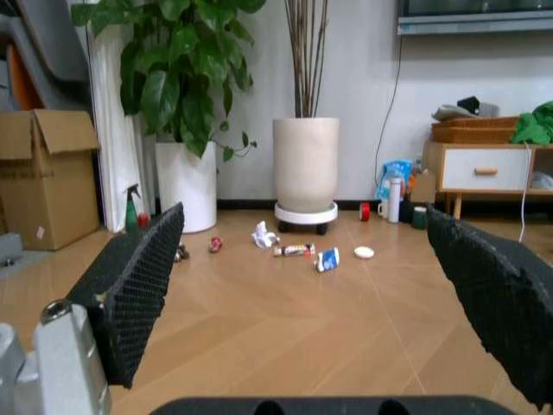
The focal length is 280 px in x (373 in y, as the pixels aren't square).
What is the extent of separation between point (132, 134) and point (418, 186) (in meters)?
1.784

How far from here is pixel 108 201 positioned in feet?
5.679

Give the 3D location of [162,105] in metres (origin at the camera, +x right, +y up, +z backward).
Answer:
(-0.577, 0.403, -1.440)

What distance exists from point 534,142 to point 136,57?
89.20 inches

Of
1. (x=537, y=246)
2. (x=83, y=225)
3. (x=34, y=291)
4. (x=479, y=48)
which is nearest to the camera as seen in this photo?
(x=34, y=291)

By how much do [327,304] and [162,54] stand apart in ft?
4.082

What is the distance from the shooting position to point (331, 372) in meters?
0.732

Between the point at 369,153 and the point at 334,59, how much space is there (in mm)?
554

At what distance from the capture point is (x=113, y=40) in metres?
1.571

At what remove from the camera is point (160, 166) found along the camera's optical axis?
169.0cm

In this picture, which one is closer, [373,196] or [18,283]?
[18,283]

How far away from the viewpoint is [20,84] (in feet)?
5.617

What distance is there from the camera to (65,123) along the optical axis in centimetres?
149.2

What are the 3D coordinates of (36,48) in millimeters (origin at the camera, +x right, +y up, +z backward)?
(-1404, 712, -1640)

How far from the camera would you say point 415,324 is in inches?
35.25

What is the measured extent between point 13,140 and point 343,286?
5.336 ft

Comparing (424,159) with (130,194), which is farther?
(424,159)

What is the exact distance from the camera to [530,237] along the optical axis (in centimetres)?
151.7

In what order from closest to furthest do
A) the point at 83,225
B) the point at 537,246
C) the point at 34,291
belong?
the point at 34,291 → the point at 537,246 → the point at 83,225

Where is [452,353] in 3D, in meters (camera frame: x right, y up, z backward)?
(0.504, -0.304, -0.782)

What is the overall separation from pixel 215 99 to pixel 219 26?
0.608 m

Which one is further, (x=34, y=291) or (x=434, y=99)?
(x=434, y=99)

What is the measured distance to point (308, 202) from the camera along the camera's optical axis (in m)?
1.603
